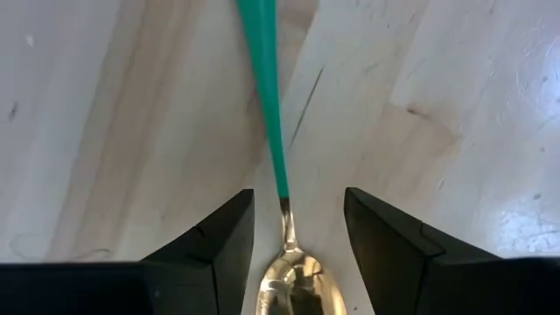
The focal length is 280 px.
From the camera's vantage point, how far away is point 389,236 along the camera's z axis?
0.07 m

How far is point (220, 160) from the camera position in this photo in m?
0.12

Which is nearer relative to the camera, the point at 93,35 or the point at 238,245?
the point at 238,245

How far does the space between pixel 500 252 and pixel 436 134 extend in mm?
74

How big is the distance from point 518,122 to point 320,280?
0.407 feet

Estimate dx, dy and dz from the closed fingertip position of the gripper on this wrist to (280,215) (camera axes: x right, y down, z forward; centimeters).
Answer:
(-1.0, 0.8, 2.0)

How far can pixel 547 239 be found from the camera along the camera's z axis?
0.15 metres

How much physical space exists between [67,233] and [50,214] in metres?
0.01

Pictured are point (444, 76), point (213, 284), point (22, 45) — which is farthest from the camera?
point (444, 76)

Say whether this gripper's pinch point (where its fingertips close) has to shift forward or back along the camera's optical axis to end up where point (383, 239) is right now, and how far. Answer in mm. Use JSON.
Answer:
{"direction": "back", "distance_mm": 33}

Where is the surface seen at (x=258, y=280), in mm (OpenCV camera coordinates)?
(-9, 57, 131)

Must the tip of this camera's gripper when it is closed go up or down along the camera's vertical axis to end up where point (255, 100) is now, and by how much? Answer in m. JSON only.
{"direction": "up", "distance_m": 0.042}

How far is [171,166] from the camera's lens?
0.394 feet

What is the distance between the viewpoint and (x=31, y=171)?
0.11 m

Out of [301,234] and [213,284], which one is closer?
[213,284]

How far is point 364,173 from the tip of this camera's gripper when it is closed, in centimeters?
3.9

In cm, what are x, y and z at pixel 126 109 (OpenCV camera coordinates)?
(-6.1, -1.9, 11.5)

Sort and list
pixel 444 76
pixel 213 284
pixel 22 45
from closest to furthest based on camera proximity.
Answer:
pixel 213 284
pixel 22 45
pixel 444 76

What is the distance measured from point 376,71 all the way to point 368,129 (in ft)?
0.09

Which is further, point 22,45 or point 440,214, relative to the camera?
point 440,214

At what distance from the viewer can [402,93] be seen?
130mm

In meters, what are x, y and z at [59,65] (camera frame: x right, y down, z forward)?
(-0.085, -0.035, 0.109)

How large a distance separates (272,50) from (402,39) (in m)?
0.06

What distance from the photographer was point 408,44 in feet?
0.42

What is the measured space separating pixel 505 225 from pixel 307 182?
108 mm

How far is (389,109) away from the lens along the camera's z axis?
13.0cm

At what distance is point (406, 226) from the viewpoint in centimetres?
7.3
